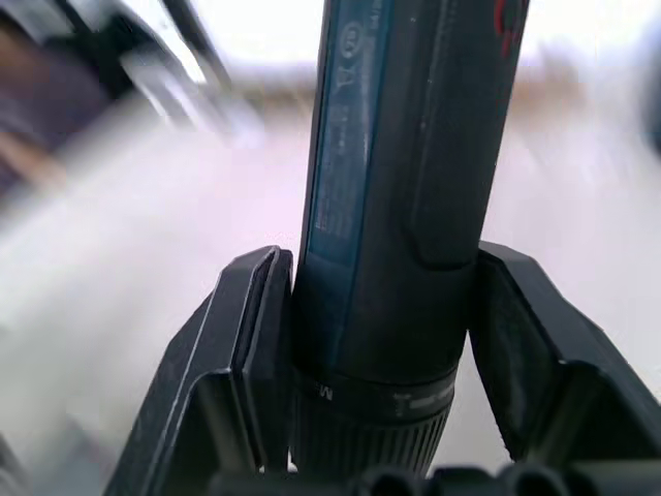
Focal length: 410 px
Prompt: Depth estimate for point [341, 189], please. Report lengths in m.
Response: Approximately 0.069 metres

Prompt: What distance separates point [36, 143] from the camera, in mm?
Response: Approximately 825 millimetres

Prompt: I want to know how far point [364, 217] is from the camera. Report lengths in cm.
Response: Approximately 6.7 centimetres

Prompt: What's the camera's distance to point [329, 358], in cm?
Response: Approximately 7.6 centimetres

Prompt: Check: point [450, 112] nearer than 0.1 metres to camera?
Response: Yes

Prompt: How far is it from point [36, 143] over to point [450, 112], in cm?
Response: Approximately 100.4 centimetres

